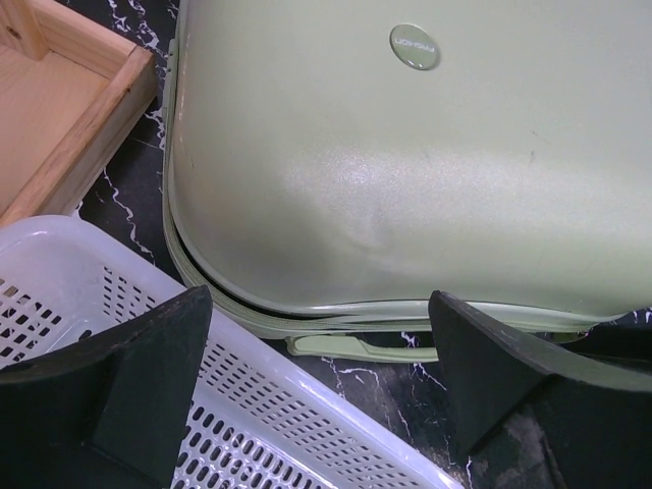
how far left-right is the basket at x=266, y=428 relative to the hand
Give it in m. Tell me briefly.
0.045 meters to the left or so.
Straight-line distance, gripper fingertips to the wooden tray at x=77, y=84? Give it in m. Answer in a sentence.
That's about 0.347 meters.
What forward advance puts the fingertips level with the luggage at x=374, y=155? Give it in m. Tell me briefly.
0.065 meters forward.
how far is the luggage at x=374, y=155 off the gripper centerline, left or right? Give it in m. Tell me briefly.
0.022 meters to the right or so.
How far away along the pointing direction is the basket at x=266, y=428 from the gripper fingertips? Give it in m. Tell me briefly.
Around 0.010 meters forward.
